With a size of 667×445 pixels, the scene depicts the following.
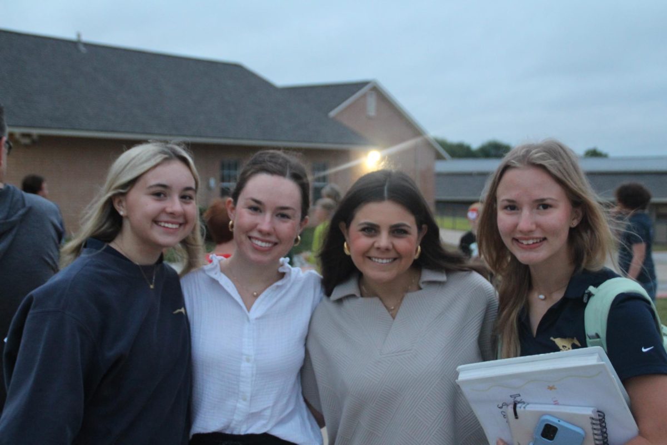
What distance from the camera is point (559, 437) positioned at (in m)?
1.97

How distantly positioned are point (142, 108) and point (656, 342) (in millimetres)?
18059

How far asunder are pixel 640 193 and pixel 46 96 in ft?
50.5

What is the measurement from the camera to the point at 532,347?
2.37 m

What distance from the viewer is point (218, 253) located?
4.76 m

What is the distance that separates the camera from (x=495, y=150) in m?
78.6

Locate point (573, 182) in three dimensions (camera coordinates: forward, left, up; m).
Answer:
(2.32, -0.92, 0.15)

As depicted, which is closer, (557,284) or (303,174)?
(557,284)

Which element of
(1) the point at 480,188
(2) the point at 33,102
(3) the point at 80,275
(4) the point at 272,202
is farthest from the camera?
(1) the point at 480,188

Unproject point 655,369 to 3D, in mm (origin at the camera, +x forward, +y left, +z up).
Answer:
(1907, -1015, -464)

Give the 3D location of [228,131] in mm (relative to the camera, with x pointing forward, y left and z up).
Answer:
(19109, 3331, 2874)

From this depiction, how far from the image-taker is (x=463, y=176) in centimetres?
4644

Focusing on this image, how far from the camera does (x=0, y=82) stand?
16.2 m

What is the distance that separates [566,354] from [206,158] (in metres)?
18.1

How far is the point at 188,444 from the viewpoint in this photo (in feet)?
8.35

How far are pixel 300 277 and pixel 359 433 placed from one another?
2.63 ft

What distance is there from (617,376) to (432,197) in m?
27.3

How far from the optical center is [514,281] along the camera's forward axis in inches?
102

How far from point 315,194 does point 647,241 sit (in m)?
17.1

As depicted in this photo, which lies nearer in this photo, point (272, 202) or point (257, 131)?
point (272, 202)

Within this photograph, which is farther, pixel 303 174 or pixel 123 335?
pixel 303 174

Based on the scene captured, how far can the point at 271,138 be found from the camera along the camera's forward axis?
19766 mm

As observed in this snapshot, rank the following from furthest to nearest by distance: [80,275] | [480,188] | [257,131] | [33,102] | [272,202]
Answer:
[480,188] → [257,131] → [33,102] → [272,202] → [80,275]
